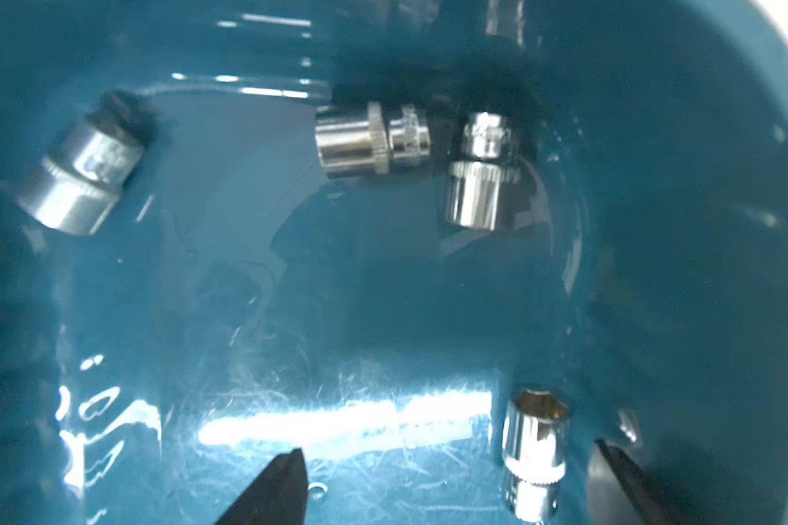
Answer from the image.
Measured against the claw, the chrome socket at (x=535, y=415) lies right.
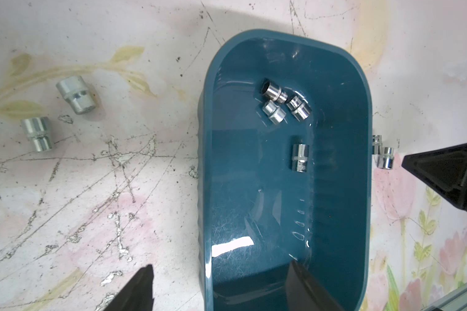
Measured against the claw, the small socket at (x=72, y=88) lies left.
